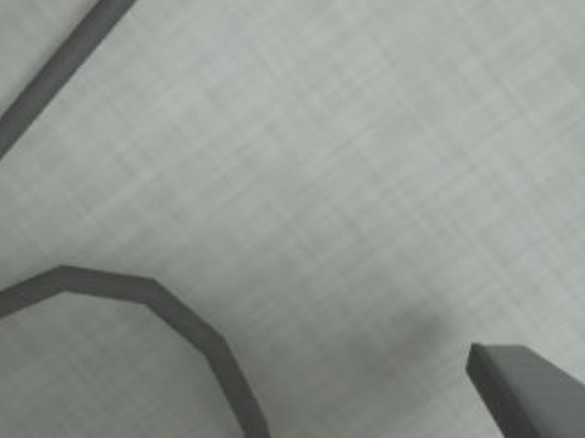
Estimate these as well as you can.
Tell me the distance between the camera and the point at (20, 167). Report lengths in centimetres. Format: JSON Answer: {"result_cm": 11.1}
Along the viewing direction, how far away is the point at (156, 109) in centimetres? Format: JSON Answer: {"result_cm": 11.1}
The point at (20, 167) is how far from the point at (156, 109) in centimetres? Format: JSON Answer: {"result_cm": 2.9}
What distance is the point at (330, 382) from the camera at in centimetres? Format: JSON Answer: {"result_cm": 13.4}
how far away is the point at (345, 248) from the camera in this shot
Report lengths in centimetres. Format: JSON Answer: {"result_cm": 12.5}
